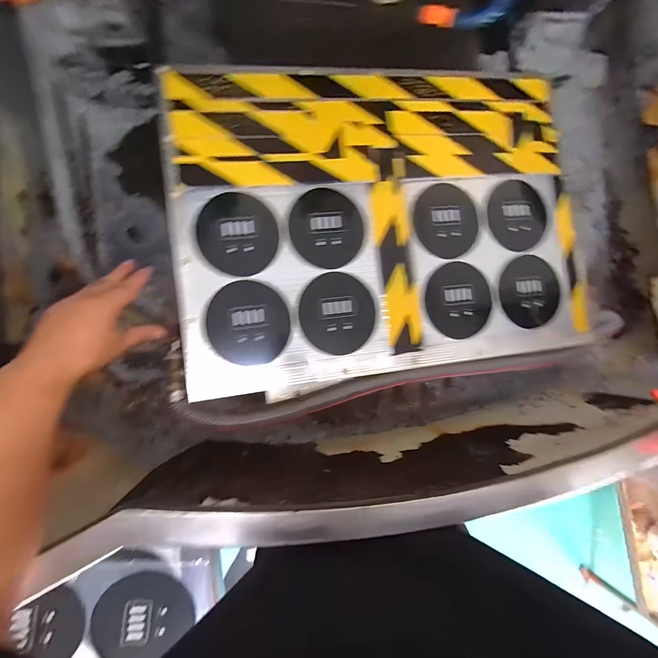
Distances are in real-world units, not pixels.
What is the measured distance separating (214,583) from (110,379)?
0.401m

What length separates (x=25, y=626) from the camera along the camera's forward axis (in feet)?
1.250

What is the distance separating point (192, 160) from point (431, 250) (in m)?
0.395

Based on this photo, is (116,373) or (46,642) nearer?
(46,642)

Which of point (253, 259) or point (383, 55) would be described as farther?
point (383, 55)

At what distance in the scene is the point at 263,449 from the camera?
0.570 m

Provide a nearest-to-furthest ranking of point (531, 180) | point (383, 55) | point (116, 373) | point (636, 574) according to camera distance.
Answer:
point (531, 180), point (116, 373), point (383, 55), point (636, 574)

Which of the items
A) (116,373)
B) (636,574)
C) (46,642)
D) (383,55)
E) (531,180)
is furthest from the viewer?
(636,574)

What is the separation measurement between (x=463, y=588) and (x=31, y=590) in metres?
0.429

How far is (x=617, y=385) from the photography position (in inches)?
25.83

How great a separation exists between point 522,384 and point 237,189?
700 mm

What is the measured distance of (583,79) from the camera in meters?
0.759

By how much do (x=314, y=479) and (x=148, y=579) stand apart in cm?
24.9

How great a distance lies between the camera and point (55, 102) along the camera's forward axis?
0.578 m

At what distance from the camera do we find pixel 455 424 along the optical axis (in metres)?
0.642

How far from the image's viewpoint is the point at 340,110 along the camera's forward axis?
492 millimetres

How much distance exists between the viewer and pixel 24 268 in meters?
0.548

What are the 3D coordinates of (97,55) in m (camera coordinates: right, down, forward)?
(-0.414, -0.489, 0.551)

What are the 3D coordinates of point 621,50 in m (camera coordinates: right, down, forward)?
(0.644, -0.611, 0.678)

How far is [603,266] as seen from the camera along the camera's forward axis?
767 mm

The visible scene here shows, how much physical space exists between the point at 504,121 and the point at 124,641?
0.957 meters

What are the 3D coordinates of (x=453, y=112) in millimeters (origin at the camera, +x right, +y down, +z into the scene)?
(217, -377, 538)

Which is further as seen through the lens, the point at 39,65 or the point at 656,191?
the point at 656,191
